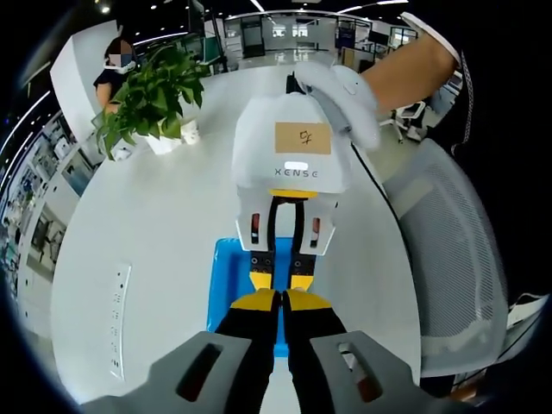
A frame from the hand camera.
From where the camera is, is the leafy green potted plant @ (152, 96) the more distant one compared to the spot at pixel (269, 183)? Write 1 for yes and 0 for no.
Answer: 1
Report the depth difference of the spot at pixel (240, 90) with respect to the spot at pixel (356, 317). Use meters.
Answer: ~0.588 m
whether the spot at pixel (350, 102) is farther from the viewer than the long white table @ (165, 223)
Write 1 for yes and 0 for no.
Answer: 0
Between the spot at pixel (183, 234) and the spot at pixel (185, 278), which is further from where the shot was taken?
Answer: The spot at pixel (183, 234)
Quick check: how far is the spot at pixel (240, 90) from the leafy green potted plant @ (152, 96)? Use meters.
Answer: ~0.627 m
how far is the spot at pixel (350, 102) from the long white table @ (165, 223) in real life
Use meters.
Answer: ~0.410 m
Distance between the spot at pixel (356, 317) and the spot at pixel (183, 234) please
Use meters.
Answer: ~0.353 m
